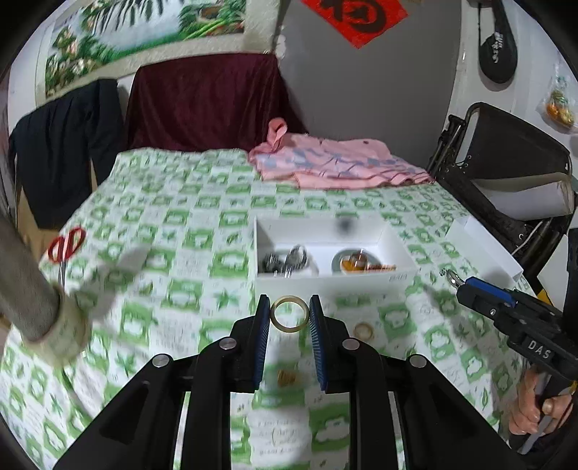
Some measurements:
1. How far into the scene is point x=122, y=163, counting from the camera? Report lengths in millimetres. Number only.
464
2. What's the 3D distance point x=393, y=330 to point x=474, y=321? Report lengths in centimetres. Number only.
14.7
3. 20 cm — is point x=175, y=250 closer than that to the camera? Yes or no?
no
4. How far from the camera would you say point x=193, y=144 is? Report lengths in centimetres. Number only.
52.6
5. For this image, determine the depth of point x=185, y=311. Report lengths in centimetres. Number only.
20.1
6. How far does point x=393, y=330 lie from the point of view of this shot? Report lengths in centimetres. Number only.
21.2
